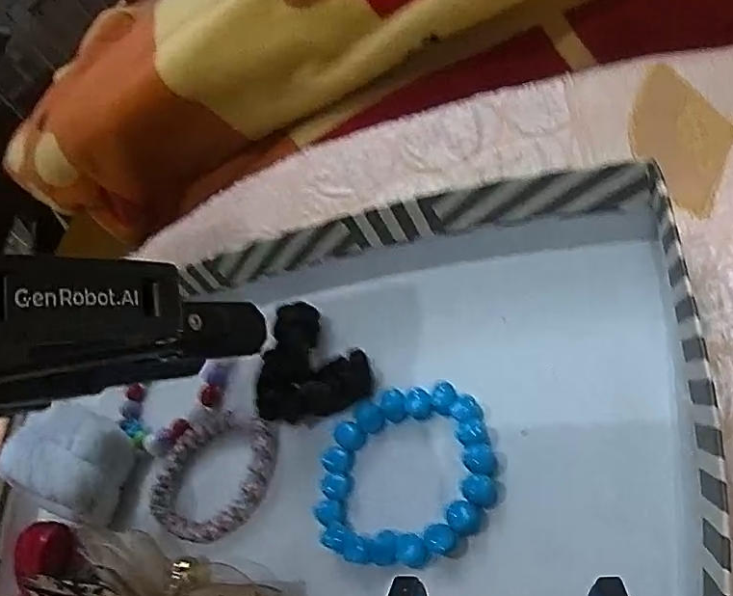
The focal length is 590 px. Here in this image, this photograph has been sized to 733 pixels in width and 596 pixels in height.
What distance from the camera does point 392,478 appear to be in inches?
7.19

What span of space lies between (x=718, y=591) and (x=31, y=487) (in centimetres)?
27.8

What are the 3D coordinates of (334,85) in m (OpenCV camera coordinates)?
(-0.018, -0.100, 0.268)

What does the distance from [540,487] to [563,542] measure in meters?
0.018

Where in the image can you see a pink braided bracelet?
(174, 504)

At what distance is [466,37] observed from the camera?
0.827 ft

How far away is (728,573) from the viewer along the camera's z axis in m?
0.091

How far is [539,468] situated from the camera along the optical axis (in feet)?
0.527

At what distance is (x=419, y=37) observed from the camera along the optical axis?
9.69 inches

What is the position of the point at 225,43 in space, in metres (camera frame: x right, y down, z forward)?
(-0.069, -0.119, 0.254)

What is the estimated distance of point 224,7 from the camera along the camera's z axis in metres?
0.256

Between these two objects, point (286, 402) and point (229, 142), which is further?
point (229, 142)

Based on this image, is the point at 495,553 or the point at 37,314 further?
the point at 495,553

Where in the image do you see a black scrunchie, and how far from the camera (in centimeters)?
[309, 369], 21.0 centimeters

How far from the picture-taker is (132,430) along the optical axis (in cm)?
25.4

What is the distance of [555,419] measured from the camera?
0.167 metres

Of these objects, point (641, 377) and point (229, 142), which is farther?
point (229, 142)

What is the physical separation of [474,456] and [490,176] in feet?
0.384

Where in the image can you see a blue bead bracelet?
(396, 405)

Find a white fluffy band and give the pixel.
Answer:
(68,466)

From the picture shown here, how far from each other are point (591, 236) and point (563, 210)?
0.049 ft
